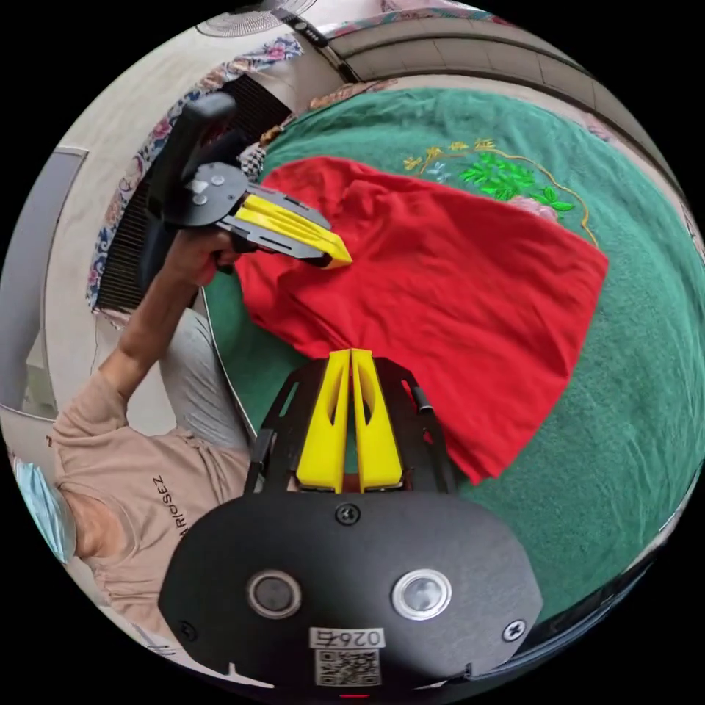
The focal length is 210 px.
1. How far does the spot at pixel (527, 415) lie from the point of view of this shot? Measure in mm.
Estimated at 133 mm.
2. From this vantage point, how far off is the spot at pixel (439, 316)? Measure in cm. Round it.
About 18 cm from the camera.
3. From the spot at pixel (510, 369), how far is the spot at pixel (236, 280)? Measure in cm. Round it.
Just about 54 cm.
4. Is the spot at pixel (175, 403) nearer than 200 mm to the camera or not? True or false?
False
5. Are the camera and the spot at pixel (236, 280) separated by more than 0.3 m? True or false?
True
